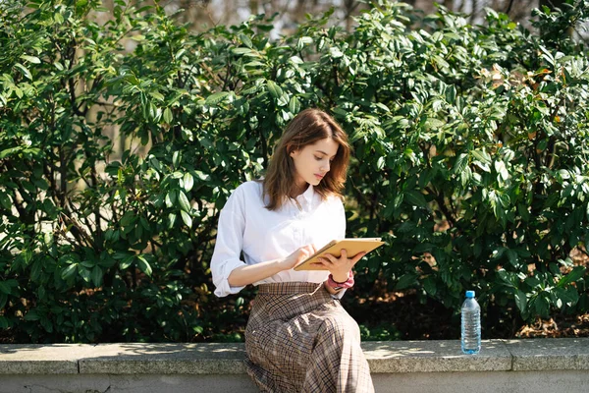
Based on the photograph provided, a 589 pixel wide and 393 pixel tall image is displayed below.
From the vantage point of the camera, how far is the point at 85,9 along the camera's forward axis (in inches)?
181

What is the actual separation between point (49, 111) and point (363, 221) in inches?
72.3

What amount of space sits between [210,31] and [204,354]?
1843 mm

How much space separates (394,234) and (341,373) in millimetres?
1407

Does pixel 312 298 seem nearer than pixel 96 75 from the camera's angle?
Yes

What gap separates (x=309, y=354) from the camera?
11.1 feet

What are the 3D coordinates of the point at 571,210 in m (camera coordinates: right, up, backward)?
(1.37, -0.07, -4.11)

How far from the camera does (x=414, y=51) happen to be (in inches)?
175

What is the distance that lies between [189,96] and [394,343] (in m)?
1.61

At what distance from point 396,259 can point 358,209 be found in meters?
1.00

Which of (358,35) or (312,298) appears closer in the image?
(312,298)

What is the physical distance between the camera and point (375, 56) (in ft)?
14.8

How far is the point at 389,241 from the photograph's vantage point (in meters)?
4.36

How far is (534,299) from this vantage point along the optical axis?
156 inches

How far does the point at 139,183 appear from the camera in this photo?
4238mm

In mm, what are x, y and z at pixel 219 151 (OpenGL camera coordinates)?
(-382, 227, -4246)

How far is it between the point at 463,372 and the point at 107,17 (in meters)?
10.9

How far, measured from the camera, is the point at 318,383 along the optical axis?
3311 mm

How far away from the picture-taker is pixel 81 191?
180 inches

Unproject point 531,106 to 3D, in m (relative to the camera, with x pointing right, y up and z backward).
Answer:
(1.14, 0.43, -4.02)

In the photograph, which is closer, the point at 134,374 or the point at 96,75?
the point at 134,374
